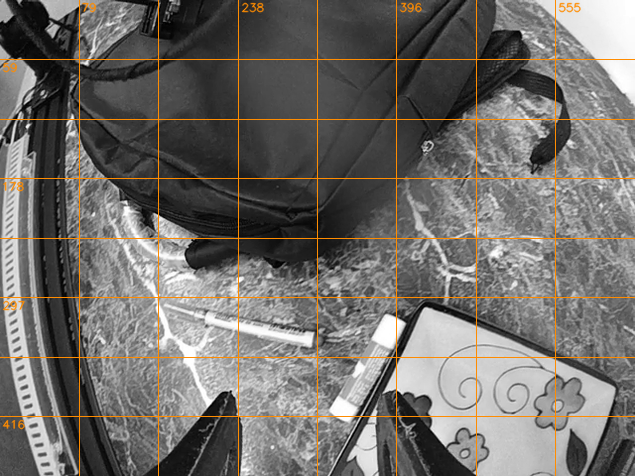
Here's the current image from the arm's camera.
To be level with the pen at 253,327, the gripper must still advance 0.13 m.
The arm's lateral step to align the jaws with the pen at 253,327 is 0.04 m left.
